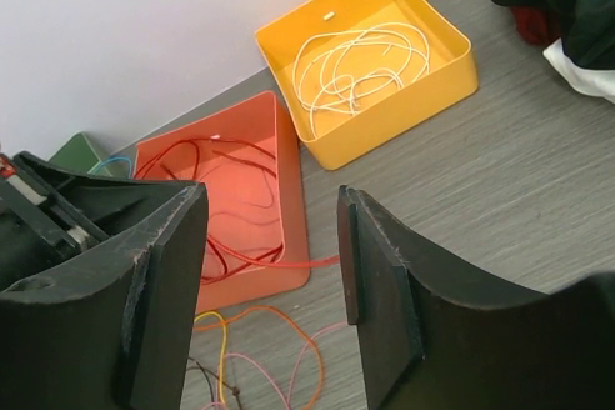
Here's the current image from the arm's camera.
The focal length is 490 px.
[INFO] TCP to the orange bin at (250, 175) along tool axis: 24.8 centimeters
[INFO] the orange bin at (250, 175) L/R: Left
